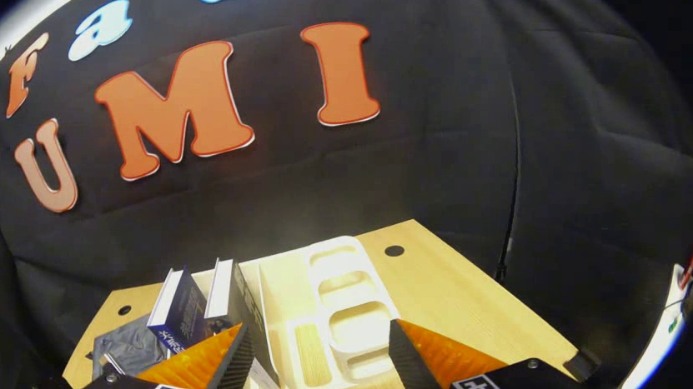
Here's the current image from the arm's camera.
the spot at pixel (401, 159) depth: 75.0 cm
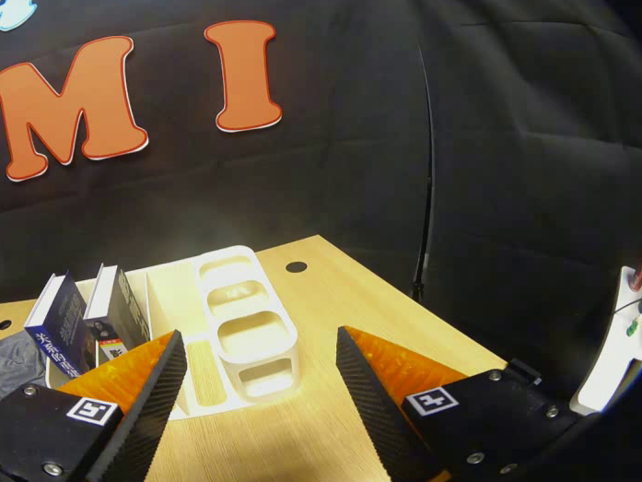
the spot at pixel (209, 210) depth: 68.1 cm
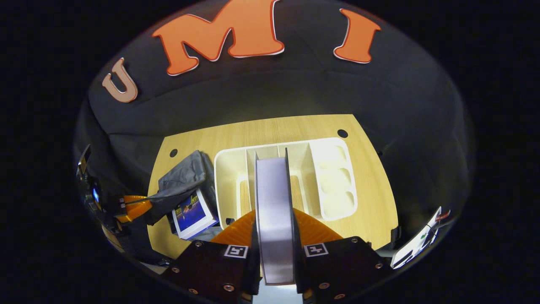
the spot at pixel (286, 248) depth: 8.8 cm
